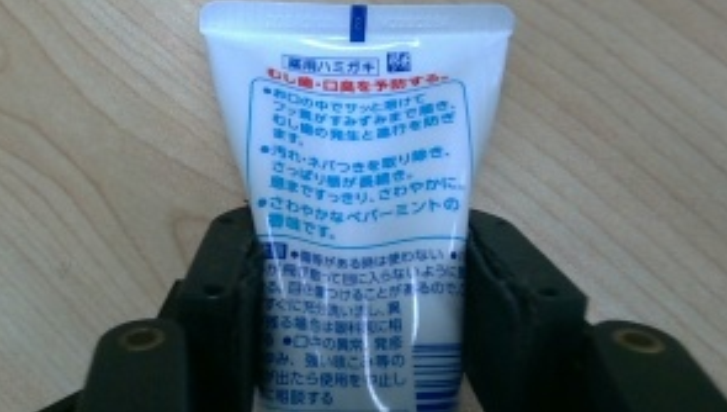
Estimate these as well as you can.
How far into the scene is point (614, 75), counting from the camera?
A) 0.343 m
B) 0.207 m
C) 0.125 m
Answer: C
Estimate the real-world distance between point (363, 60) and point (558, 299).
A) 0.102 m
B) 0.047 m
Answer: B
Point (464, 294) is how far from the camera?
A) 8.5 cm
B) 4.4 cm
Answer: A
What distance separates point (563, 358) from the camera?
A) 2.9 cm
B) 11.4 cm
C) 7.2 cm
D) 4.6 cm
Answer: C
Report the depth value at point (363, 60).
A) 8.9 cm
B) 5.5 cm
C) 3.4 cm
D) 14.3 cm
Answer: A
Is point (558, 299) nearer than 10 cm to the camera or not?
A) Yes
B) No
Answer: A
